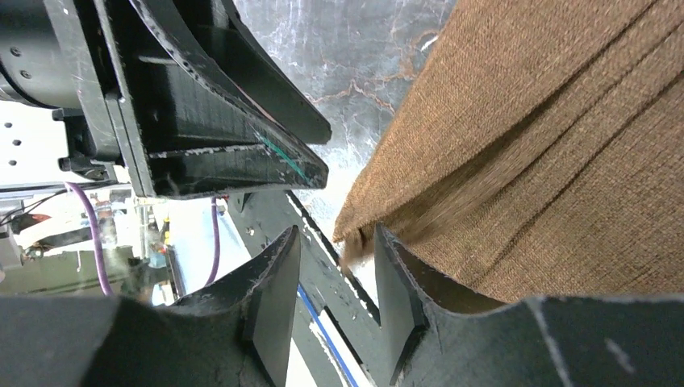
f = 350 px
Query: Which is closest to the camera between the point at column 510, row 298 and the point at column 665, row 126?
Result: the point at column 665, row 126
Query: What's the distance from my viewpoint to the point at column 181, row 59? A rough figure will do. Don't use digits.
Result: thirteen centimetres
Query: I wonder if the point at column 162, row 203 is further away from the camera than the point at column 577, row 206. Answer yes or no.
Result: yes
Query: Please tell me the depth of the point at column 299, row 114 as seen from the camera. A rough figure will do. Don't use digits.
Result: twenty centimetres
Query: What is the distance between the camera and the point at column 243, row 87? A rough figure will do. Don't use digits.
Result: nineteen centimetres
